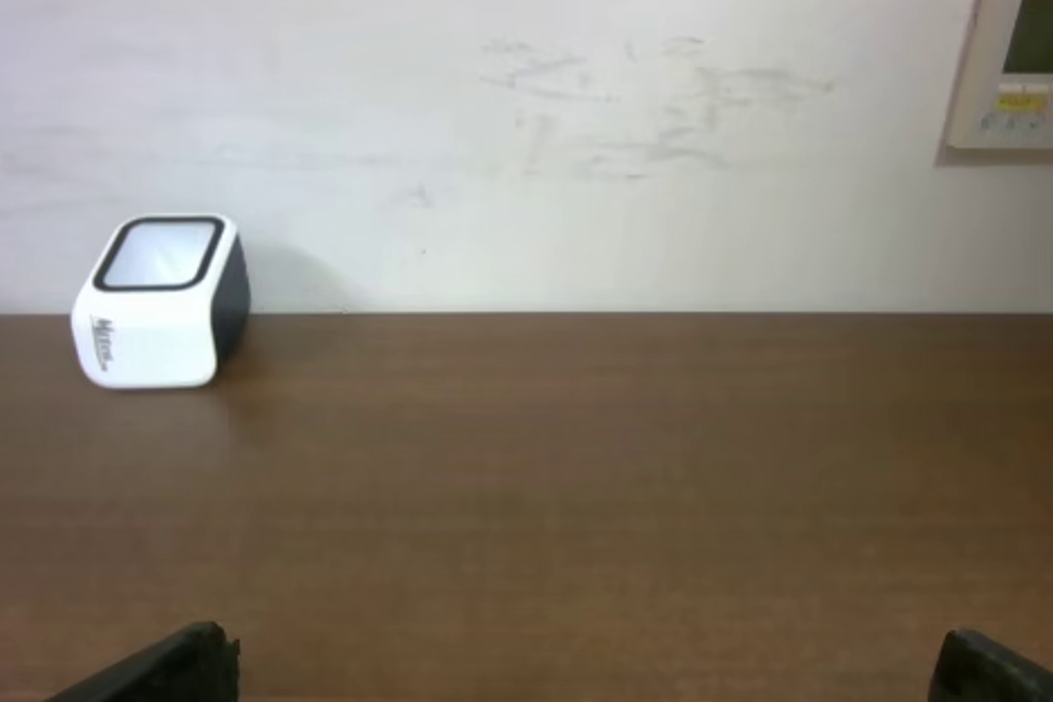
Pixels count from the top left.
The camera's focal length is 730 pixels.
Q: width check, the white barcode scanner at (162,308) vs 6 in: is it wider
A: No.
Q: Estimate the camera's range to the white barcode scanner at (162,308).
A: 48.1 cm.
